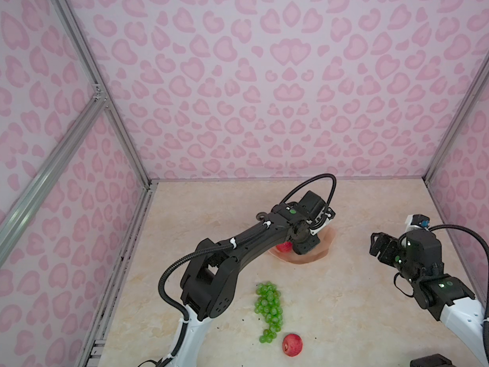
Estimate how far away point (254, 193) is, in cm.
119.2
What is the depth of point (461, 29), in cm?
83.8
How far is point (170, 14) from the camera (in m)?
0.815
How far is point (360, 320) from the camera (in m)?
0.866
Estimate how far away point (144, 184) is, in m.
1.256
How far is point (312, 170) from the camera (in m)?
1.234
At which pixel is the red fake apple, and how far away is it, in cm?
(292, 345), 77.7 cm
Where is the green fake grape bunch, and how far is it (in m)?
(268, 304), 0.850 m
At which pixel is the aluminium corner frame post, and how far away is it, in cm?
(72, 20), 78.7 cm
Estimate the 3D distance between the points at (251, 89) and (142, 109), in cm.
38.2
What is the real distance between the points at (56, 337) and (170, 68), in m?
0.823
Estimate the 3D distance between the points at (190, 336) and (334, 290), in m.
0.493
